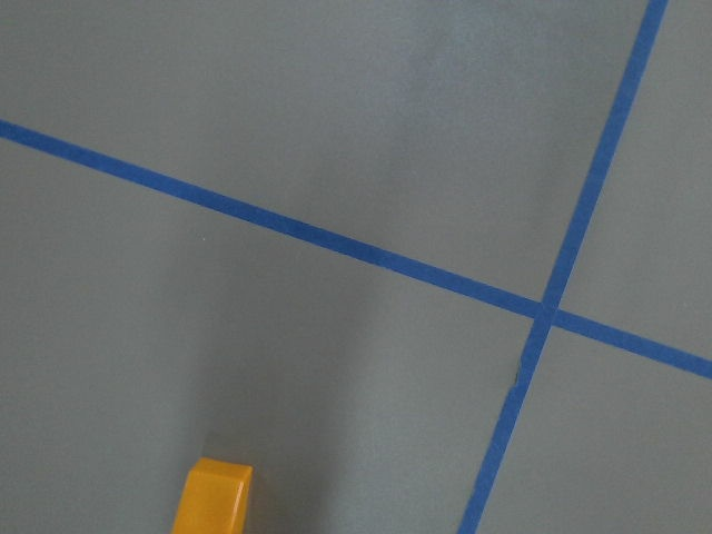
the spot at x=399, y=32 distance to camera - 28.8 centimetres
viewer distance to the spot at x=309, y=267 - 29.5 centimetres
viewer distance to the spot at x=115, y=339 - 30.1 centimetres
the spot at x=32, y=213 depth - 30.1 centimetres
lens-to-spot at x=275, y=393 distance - 29.8 centimetres
